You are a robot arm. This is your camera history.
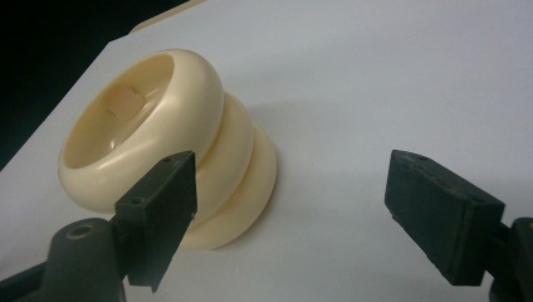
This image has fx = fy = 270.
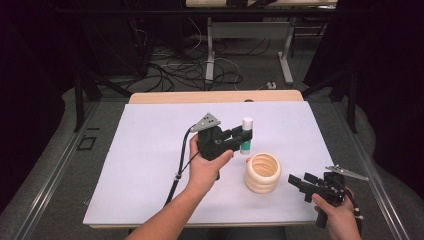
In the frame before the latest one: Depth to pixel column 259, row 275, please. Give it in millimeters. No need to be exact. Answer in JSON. {"estimate_mm": 162}
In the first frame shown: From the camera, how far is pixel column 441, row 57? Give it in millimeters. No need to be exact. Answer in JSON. {"estimate_mm": 185}
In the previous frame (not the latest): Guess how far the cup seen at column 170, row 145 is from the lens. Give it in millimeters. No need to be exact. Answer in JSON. {"estimate_mm": 120}
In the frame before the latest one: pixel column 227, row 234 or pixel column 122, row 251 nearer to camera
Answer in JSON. {"estimate": "pixel column 122, row 251"}
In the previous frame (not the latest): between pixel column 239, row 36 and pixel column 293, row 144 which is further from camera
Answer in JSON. {"estimate": "pixel column 239, row 36"}
